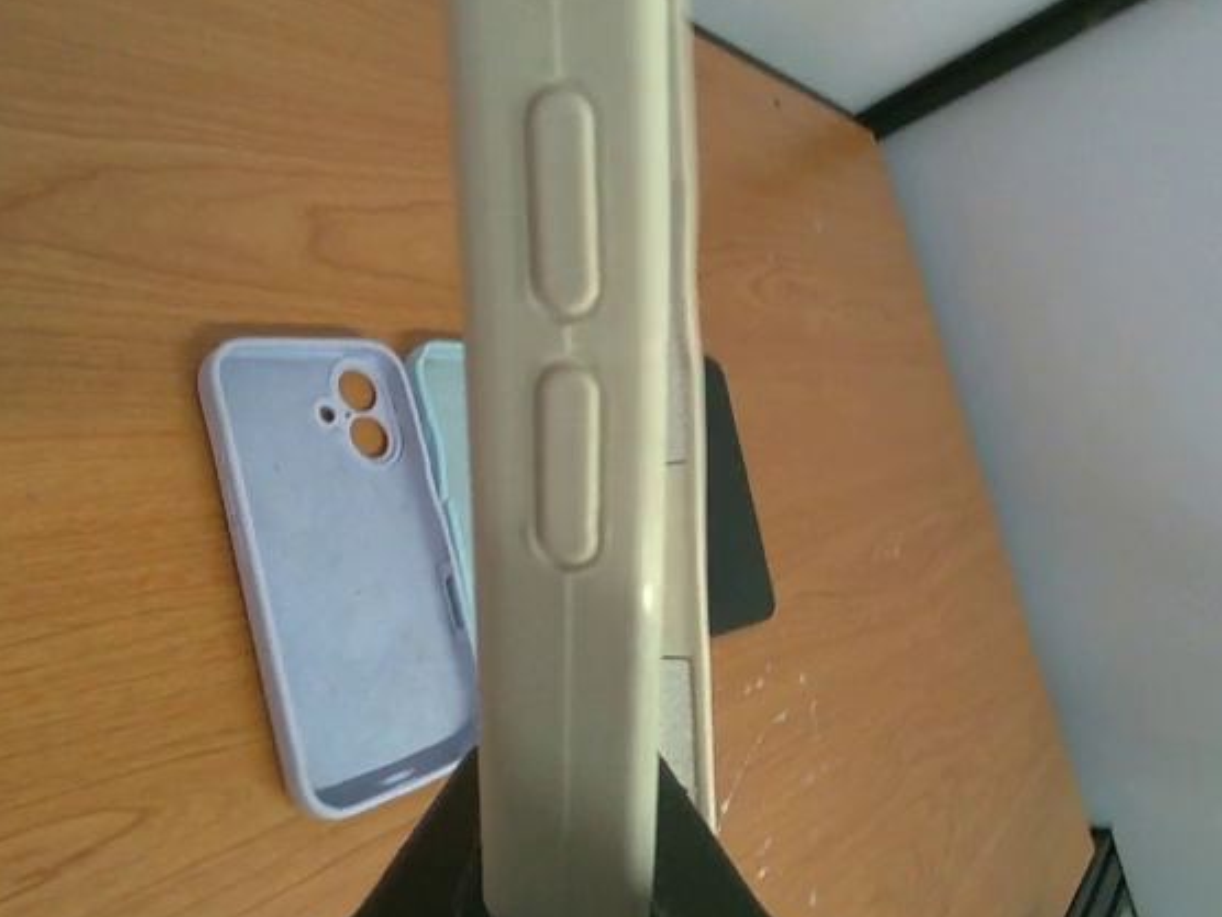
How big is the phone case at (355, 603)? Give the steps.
Physical size ≈ 15.2 cm
Edges: (298, 340), (397, 795)
Size in pixels = √((397 − 298)² + (795 − 340)²) = 466 px
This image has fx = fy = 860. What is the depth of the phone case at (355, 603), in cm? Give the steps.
Distance from the camera = focal length × physical size ÷ size in pixels = 860 × 15.2 ÷ 466 = 28.1 cm
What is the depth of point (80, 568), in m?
0.230
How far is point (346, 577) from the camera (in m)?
0.283
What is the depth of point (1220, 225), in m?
0.706
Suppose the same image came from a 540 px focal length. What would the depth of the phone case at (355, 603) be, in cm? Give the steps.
Distance from the camera = focal length × physical size ÷ size in pixels = 540 × 15.2 ÷ 466 = 17.6 cm
